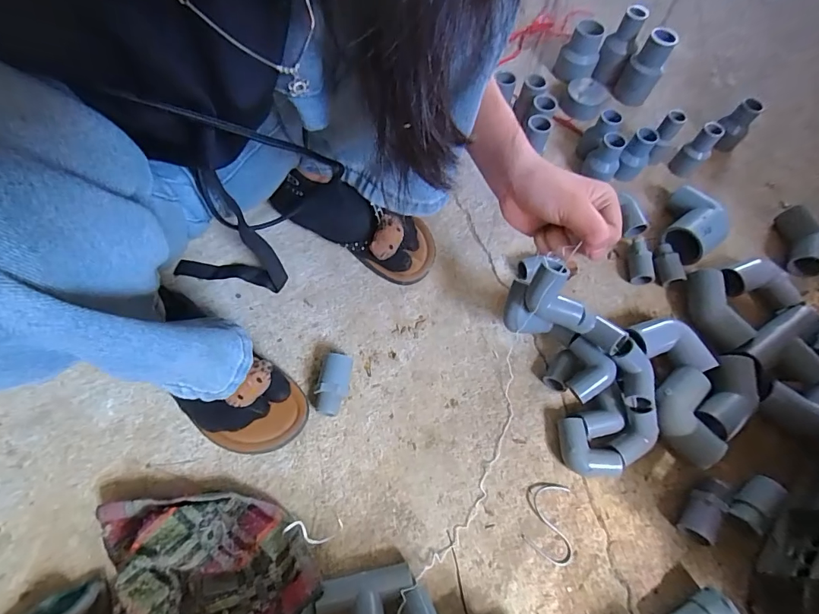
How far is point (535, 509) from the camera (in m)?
0.42
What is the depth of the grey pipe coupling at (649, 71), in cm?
68.1
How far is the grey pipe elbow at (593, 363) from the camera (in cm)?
46.1
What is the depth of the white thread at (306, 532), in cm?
41.5
